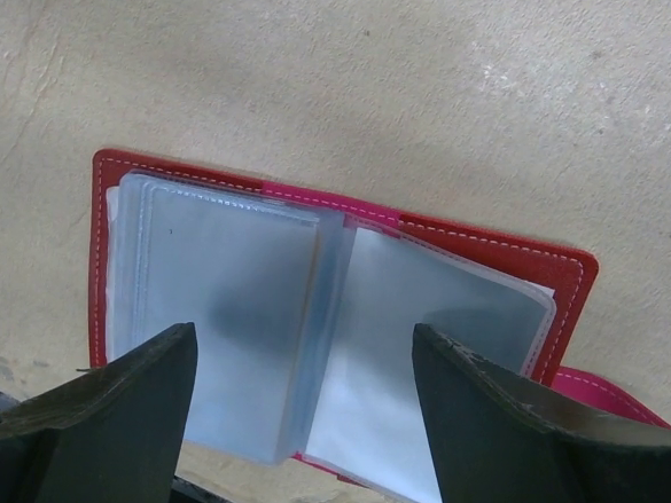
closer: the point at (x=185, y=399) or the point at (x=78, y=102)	the point at (x=185, y=399)
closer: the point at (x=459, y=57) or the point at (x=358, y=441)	the point at (x=459, y=57)
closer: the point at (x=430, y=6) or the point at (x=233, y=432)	the point at (x=430, y=6)
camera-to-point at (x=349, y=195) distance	156 millimetres
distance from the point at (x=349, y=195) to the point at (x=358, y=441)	84 millimetres
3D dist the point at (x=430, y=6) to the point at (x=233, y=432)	149 millimetres
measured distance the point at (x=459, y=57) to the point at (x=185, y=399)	119 millimetres
